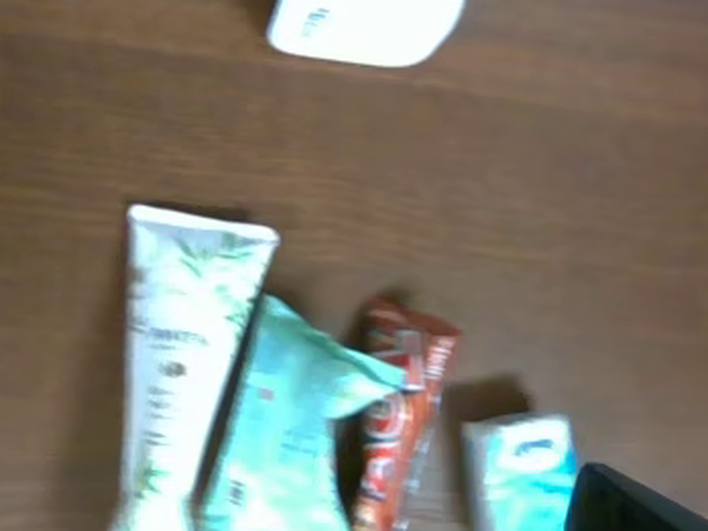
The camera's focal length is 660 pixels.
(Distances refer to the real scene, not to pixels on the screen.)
A straight line from the spot at (3, 477) to the spot at (218, 31) would be 27 cm long.
Taking depth into account, the spot at (621, 62) and the spot at (527, 304) are 16 cm apart.
The camera is separated from the spot at (527, 304) by 42 cm.
The spot at (139, 332) lies at a distance from the spot at (501, 405) of about 22 cm.
The camera is separated from the spot at (3, 477) by 33 cm.
The spot at (501, 405) is more remote from the camera than the spot at (139, 332) by 9 cm.
In this image, the depth of the spot at (405, 371) is roughly 36 cm.
